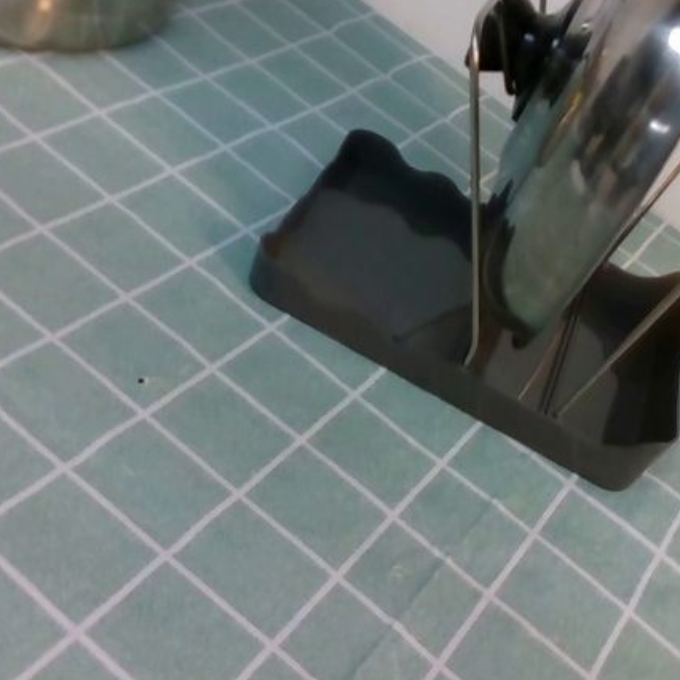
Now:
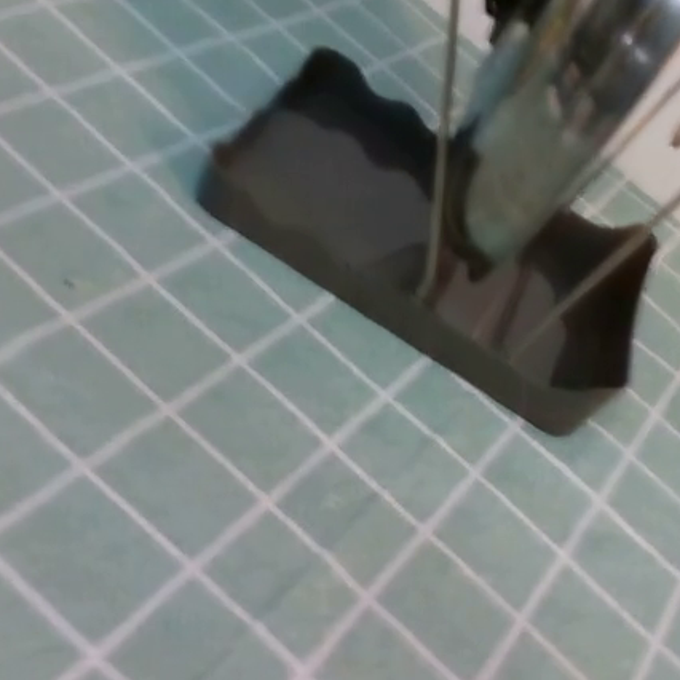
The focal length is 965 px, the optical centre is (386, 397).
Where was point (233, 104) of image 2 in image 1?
[280, 192]
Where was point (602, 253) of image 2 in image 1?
[645, 305]
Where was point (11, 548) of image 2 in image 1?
[107, 637]
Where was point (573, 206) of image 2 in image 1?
[612, 259]
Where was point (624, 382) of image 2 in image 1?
[676, 434]
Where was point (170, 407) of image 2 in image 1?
[241, 492]
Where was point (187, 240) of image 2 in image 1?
[246, 328]
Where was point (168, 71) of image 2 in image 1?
[217, 166]
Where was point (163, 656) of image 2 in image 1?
out of view
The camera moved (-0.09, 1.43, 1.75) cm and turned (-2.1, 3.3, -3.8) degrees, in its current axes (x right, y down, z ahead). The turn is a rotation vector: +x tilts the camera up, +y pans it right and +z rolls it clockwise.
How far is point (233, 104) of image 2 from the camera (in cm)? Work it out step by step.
Same point in image 1: (280, 192)
Lens distortion: small
Without the rotation = (280, 192) rotated by (2.1, -3.3, 3.8) degrees = (237, 144)
Shift in y = 144 − 104 = 40 px
Pixels from centre = 144 − 397 = -253 px
Depth = (focal length × move down − pixels from centre × move ahead) ÷ shift = (965 × 1.43 − (-253) × 1.75) ÷ 40 = (1379.95 − (-442.75)) ÷ 40 = 1822.7 ÷ 40 = 45.6 cm
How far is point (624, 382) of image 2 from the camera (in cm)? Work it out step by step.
Same point in image 1: (676, 434)
Lens distortion: small
Without the rotation = (676, 434) rotated by (2.1, -3.3, 3.8) degrees = (614, 415)
Shift in y = 415 − 382 = 33 px
Pixels from centre = 415 − 397 = 18 px
Depth = (focal length × move down − pixels from centre × move ahead) ÷ shift = (965 × 1.43 − 18 × 1.75) ÷ 33 = (1379.95 − 31.5) ÷ 33 = 1348.45 ÷ 33 = 40.9 cm
